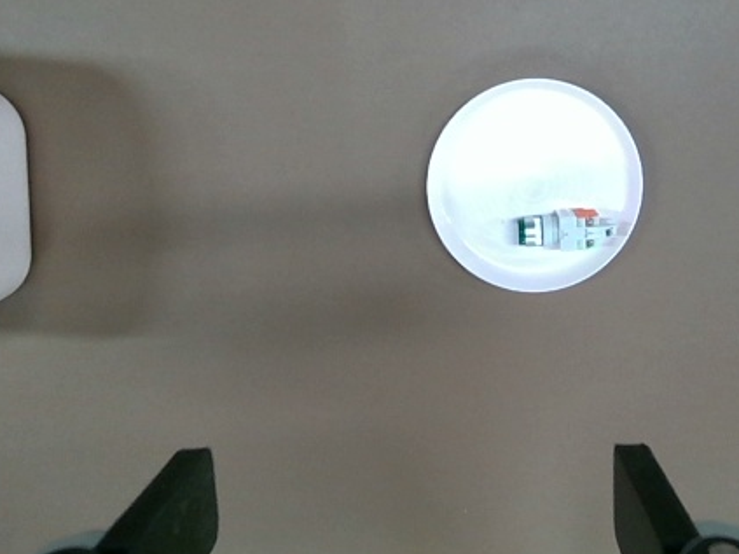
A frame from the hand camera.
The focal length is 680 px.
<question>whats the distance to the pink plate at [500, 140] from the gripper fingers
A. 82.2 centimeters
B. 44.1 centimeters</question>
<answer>B. 44.1 centimeters</answer>
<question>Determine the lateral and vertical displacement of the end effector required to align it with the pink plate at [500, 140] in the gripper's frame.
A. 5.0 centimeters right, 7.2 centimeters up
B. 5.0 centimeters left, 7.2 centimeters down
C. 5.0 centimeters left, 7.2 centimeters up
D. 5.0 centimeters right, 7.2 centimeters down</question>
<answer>A. 5.0 centimeters right, 7.2 centimeters up</answer>
